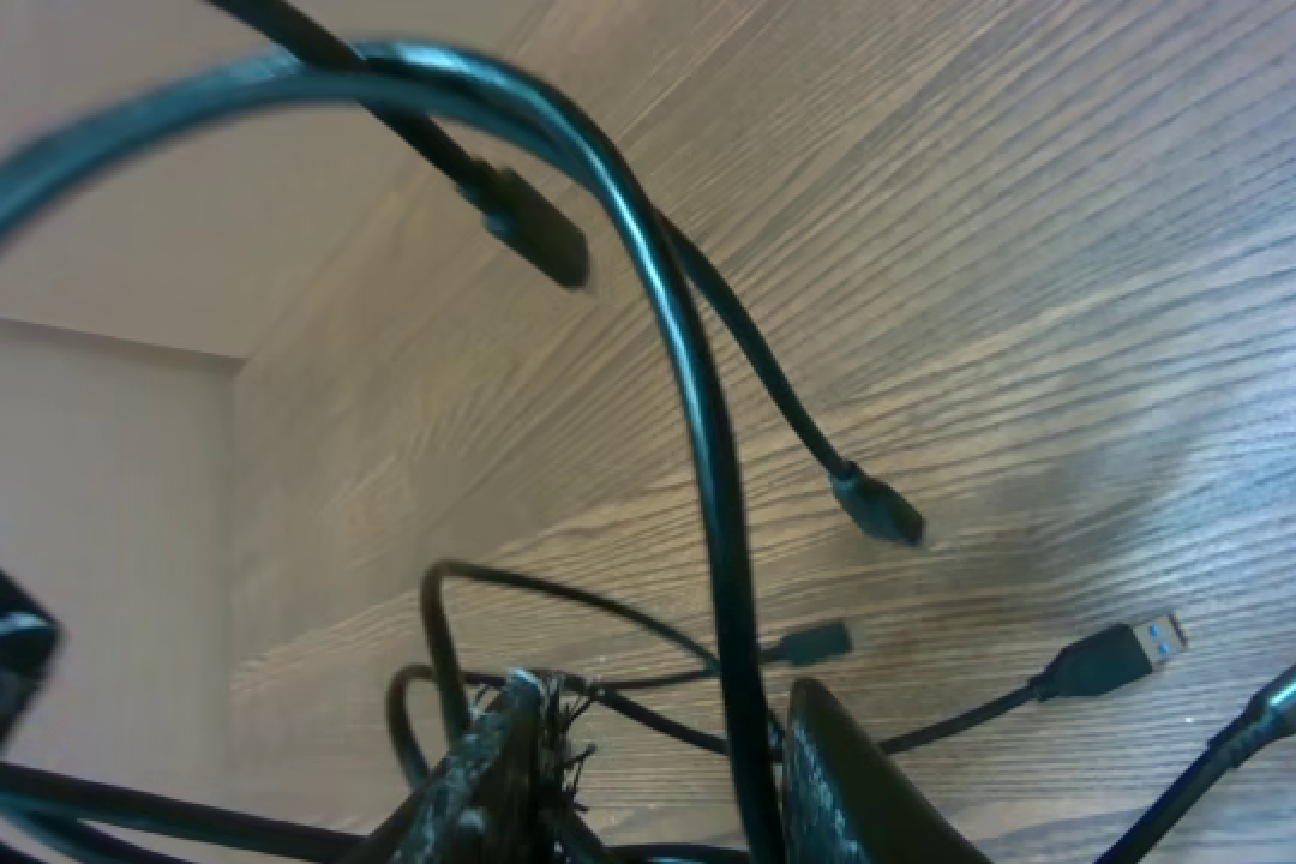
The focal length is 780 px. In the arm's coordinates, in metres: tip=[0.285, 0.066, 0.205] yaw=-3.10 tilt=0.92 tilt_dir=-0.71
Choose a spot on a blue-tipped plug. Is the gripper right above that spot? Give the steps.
Blue-tipped plug: pixel (1136, 646)
Where the gripper would land: (1151, 608)
Offset right in the picture ~ -0.005 m
Offset up in the picture ~ -0.012 m
Picture right, in the arm's axes = (cos(yaw), sin(yaw)) = (cos(-3.10), sin(-3.10)) = (-0.999, -0.042)
Picture up, in the arm's axes = (-sin(yaw), cos(yaw)) = (0.042, -0.999)
Move = offset right * picture right + offset up * picture up = -0.005 * (-0.999, -0.042) + (-0.012) * (0.042, -0.999) = (0.004, 0.012) m
New position = tip + move = (0.285, 0.066) + (0.004, 0.012) = (0.289, 0.078) m
Length of the move = sqrt(0.004**2 + 0.012**2) = 0.013 m
Lined up (within 0.02 m)? 0.013 < 0.02, so yes
